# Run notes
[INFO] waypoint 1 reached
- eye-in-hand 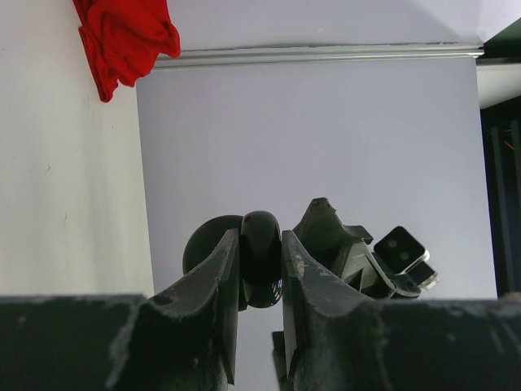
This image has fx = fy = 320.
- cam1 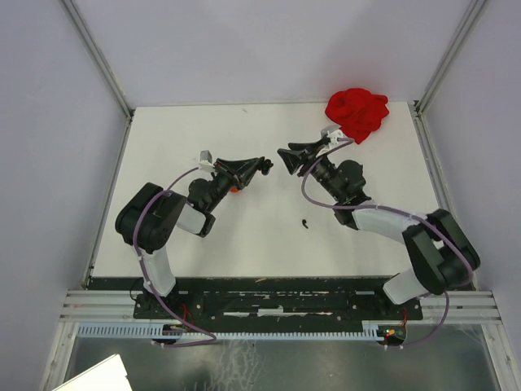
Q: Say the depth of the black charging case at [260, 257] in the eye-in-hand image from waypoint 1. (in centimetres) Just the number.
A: 13.6
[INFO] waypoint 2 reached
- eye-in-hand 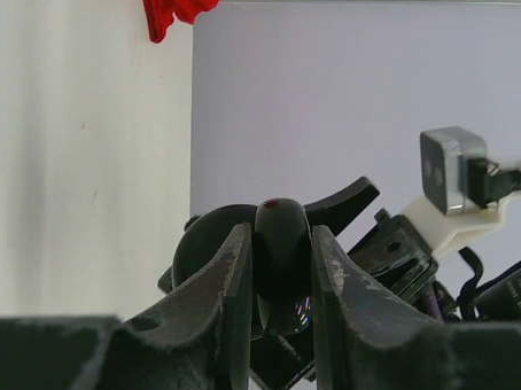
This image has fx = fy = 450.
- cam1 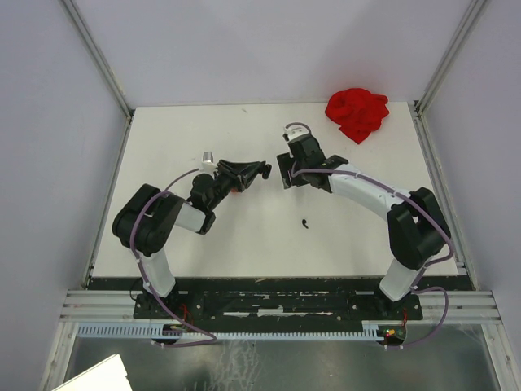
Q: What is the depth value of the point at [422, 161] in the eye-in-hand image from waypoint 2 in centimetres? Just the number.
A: 24.9
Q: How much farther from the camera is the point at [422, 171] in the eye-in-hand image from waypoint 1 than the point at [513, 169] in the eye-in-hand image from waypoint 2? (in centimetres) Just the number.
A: 62.9
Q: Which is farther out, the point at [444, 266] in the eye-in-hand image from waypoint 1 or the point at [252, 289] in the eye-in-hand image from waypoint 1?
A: point at [444, 266] in the eye-in-hand image from waypoint 1
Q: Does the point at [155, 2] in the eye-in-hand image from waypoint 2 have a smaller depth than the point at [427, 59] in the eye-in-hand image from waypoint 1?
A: Yes.
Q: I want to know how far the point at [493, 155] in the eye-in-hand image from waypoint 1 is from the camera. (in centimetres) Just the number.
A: 180.8
